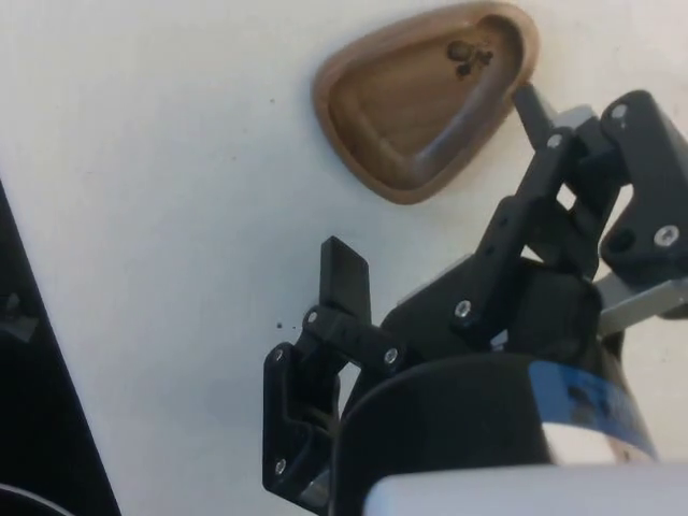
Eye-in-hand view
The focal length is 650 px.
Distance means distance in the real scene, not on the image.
Straight-line distance, the point at (323, 187) to the point at (216, 468): 9.6 inches.
The scene depth at the point at (131, 173) is 13.7 inches.
The point at (16, 49) sits 12.6 inches from the camera.
From where the picture was taken, the point at (235, 161) is about 13.1 inches away.
In the comparison between the point at (71, 211) and the point at (216, 468), the closer to the camera is the point at (71, 211).
From the viewpoint of this photo, the point at (323, 187) is 13.0 inches away.
The distance between the lens and the point at (642, 388) is 14.3 inches.
